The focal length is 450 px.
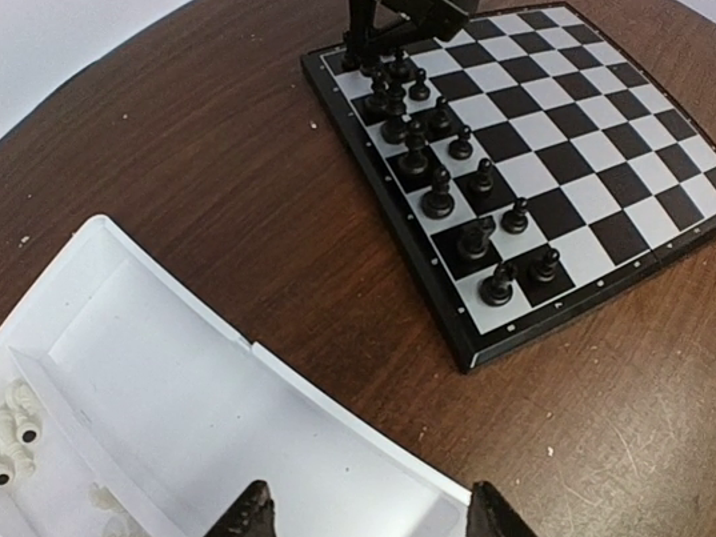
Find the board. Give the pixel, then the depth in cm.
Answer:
(623, 139), 28.0 cm

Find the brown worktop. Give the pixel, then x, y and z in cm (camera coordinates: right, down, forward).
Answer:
(195, 139), at (-12.7, -10.1, 32.5)

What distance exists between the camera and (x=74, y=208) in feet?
1.00

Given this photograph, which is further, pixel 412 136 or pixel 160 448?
pixel 412 136

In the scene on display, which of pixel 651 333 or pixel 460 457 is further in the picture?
pixel 651 333

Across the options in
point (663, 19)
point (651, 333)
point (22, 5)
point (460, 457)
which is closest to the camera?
point (460, 457)

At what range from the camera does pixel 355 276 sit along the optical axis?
10.26 inches

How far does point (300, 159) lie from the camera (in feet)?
1.00

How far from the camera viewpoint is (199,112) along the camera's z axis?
33.9cm

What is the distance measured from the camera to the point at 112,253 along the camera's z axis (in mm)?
263

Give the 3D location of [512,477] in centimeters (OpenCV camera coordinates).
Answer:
(7.8, 10.6, 20.2)

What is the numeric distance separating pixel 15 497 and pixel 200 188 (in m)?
0.25

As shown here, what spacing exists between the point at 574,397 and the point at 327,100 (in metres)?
0.26

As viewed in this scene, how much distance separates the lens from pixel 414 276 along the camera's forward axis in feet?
0.84

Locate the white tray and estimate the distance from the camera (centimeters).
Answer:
(195, 379), 23.4 centimeters

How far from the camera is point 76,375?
0.24 metres

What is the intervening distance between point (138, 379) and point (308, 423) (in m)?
0.10

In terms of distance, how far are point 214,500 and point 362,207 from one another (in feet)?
0.64

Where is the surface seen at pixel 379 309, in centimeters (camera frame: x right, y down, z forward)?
(1.2, 2.3, 25.0)

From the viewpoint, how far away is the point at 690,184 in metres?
0.26
